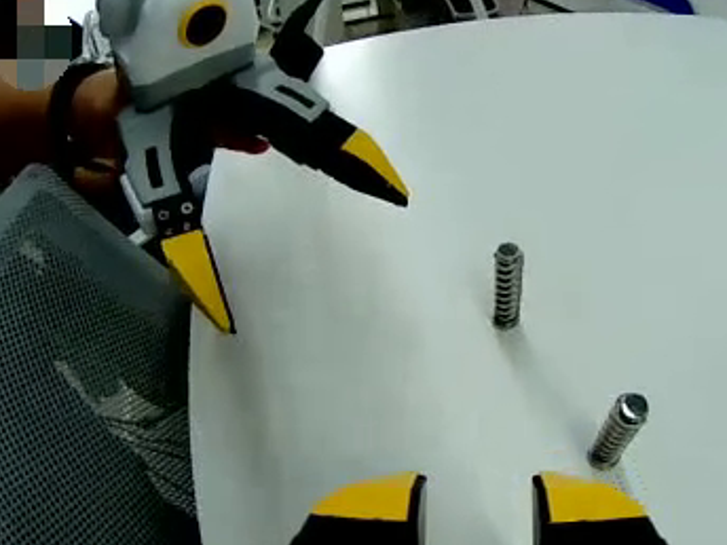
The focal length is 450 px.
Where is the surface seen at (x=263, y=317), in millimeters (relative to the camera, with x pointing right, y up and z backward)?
(-69, -30, -295)

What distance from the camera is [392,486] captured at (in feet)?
0.32

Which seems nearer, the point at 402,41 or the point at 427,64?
the point at 427,64

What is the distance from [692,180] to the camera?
305 mm

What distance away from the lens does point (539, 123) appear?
0.40 metres

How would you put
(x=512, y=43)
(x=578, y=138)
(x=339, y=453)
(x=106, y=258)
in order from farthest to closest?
1. (x=512, y=43)
2. (x=578, y=138)
3. (x=106, y=258)
4. (x=339, y=453)

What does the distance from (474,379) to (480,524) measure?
3.19 inches

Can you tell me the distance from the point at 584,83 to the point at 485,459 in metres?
0.47

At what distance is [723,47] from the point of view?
21.42 inches

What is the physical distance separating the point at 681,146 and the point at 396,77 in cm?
36.0

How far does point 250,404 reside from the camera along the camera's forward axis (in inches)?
9.89

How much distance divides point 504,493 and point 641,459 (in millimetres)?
71

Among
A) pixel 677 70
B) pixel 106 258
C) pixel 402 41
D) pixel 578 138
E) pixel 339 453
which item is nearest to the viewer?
pixel 339 453

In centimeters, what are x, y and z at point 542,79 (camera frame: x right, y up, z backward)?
(20.8, 24.1, -48.0)

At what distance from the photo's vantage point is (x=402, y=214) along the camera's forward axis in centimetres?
34.0

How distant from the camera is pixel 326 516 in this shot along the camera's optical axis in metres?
0.08

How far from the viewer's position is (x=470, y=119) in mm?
430

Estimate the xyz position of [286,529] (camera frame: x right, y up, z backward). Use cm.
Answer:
(-4.6, -12.6, -19.6)

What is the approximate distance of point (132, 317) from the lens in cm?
28.9

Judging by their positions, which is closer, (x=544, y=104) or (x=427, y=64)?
(x=544, y=104)

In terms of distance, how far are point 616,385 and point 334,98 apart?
45.8cm

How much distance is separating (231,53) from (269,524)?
9.36 inches

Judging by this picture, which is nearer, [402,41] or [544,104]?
[544,104]
